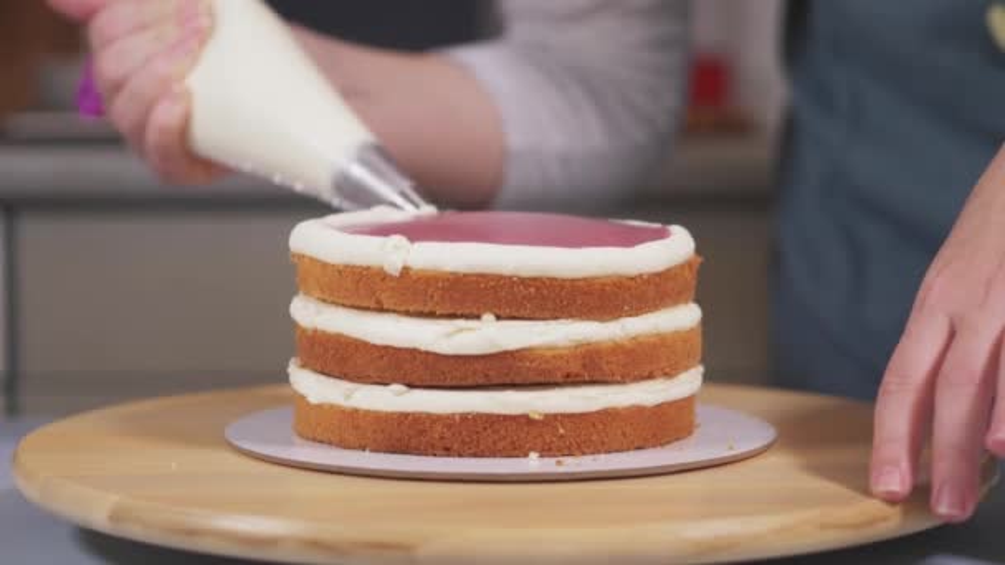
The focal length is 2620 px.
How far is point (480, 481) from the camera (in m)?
0.950
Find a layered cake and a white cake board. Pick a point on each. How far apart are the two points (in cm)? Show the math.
Layered cake: pixel (495, 334), depth ≈ 98.2 cm
White cake board: pixel (678, 455), depth ≈ 98.7 cm
Difference in the image plane ≈ 8.3 cm
Depth difference = 98.7 − 98.2 = 0.5 cm
Distance = √(difference in the image plane² + depth difference²) = √(8.3² + 0.5²) = 8.3 cm
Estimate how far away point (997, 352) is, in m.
0.926
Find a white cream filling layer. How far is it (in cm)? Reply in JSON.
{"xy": [491, 397], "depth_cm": 99.1}
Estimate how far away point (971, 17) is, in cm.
136.6
